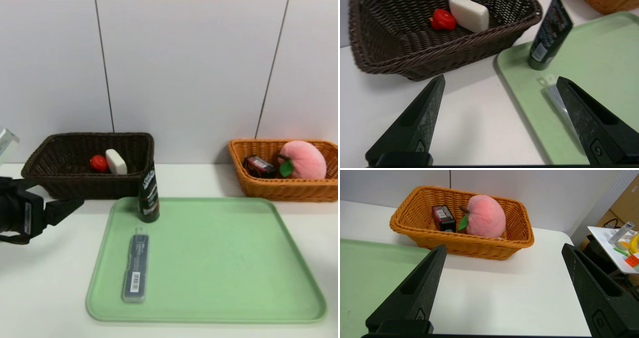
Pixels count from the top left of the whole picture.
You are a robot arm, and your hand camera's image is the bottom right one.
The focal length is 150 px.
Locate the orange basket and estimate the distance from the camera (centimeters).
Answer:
(461, 242), 31.8 centimeters

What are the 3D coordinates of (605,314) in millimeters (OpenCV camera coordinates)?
(58, 30, 76)

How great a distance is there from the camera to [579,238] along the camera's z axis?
149.1 centimetres

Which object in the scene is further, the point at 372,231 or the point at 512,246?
the point at 372,231

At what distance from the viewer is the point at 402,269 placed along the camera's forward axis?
324 mm

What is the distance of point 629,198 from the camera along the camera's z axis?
222.0 cm

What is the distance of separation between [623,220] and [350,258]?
3.045 m

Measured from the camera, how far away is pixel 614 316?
7.0 centimetres

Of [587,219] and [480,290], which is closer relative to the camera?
[480,290]

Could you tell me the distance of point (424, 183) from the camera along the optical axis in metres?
0.414

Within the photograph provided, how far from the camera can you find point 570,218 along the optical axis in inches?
20.01

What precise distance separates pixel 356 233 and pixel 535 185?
18.93 inches

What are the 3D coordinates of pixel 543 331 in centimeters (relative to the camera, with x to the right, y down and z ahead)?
(10.0, 14.2, 28.6)

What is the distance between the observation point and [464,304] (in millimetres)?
295

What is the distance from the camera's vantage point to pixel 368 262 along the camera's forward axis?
320 millimetres

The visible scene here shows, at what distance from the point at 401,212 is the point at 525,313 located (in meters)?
0.332

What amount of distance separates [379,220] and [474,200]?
0.281 meters

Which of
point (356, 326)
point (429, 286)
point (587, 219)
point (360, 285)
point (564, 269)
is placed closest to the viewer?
point (429, 286)
